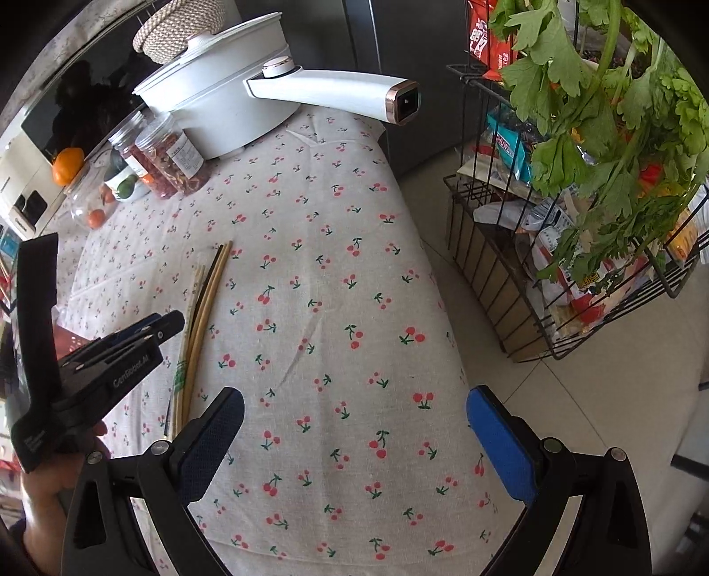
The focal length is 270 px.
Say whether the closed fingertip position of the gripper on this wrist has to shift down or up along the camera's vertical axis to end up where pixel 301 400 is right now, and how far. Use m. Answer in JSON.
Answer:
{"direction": "down", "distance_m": 0.026}

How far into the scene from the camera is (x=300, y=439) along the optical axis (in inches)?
6.80

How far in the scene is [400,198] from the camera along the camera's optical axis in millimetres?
247

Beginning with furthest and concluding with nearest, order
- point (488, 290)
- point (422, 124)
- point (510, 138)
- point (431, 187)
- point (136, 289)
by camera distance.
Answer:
point (431, 187) > point (422, 124) > point (488, 290) > point (136, 289) > point (510, 138)

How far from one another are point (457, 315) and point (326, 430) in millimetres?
398

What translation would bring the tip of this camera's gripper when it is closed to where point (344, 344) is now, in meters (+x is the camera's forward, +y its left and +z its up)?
(0.064, 0.010, 0.014)

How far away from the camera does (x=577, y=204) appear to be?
152mm

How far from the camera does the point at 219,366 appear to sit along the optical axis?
0.672 feet

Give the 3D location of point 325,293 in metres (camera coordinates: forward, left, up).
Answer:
(0.212, 0.025, 0.015)

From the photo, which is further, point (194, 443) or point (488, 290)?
point (488, 290)

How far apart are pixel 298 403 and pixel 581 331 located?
0.895 ft

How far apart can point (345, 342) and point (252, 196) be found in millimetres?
202

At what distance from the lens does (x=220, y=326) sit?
0.719 ft

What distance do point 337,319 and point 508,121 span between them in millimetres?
243

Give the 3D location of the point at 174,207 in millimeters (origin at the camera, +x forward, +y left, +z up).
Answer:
(300, 255, 147)

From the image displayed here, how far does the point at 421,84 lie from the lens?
393 mm

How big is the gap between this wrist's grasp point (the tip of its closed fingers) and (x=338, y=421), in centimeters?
5.9

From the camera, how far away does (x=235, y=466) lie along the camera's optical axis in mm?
171

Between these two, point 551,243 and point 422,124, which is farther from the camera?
point 422,124

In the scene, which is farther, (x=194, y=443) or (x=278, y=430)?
(x=278, y=430)

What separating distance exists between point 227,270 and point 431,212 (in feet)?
1.643

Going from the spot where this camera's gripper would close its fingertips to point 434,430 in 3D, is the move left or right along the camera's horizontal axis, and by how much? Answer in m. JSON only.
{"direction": "right", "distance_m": 0.049}

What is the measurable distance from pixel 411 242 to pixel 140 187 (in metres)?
0.432

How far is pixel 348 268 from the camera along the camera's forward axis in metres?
0.217

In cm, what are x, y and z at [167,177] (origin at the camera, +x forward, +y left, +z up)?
(27.0, 25.6, 18.1)

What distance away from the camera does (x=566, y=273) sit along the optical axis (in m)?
0.203

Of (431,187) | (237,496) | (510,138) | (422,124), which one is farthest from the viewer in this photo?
(431,187)
